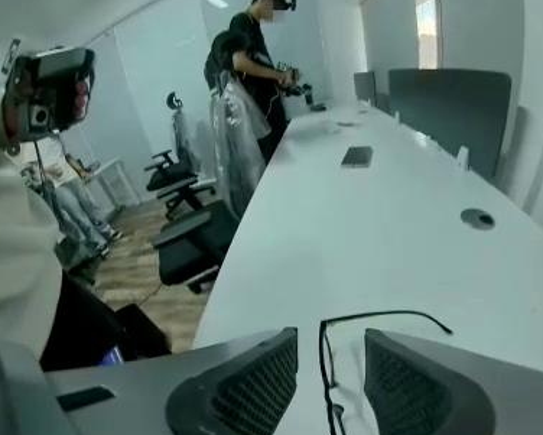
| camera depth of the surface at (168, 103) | 1.940m |
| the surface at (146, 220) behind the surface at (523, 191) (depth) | 2.338m |
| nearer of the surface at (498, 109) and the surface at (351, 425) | The surface at (351, 425) |
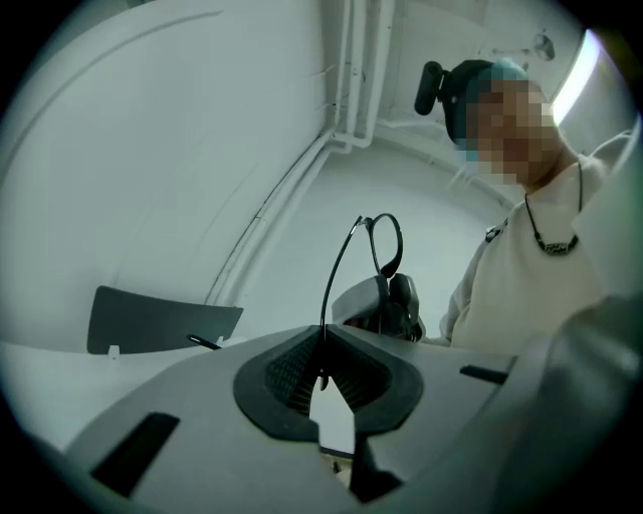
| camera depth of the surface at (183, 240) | 0.504m |
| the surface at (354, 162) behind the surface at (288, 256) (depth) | 0.476m |
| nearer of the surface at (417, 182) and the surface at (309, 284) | The surface at (309, 284) |
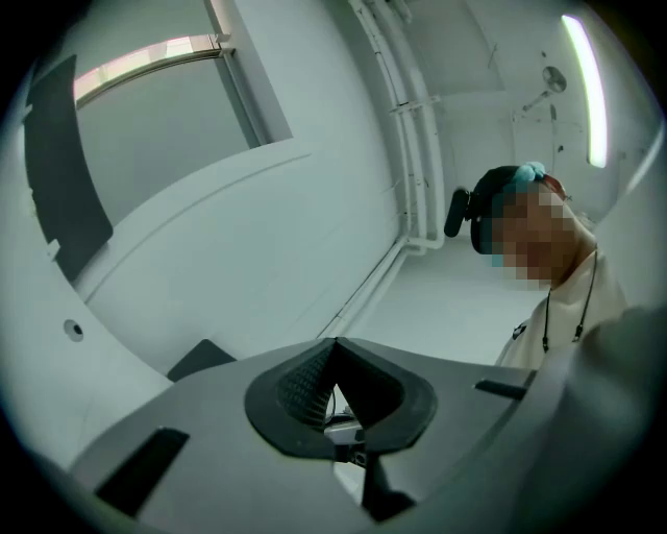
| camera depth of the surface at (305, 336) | 0.930m |
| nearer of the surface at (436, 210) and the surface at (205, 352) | The surface at (205, 352) |
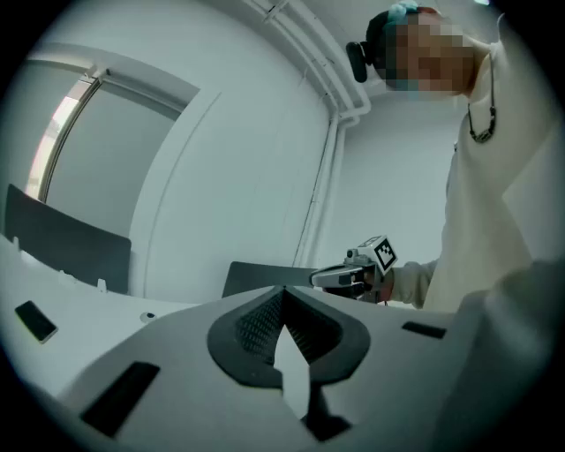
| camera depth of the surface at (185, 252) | 0.550m |
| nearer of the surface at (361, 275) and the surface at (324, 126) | The surface at (361, 275) |
